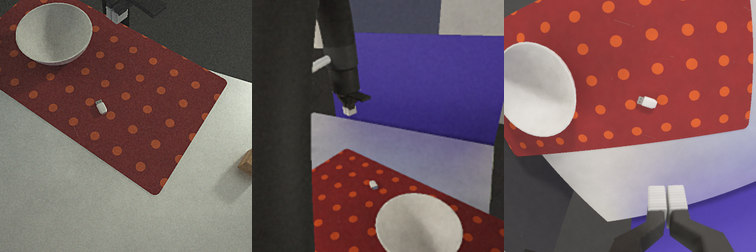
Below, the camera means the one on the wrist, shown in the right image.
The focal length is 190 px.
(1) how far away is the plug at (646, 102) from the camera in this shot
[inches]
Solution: Approximately 12.3 inches.
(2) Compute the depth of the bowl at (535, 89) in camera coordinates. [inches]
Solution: I'd estimate 12.7 inches.
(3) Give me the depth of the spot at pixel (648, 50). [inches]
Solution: The spot at pixel (648, 50) sits about 10.9 inches away.
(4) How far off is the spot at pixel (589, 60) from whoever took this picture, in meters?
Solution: Approximately 0.292 meters.
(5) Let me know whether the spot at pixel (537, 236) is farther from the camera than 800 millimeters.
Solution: No.
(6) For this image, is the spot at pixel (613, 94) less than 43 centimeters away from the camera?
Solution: Yes.
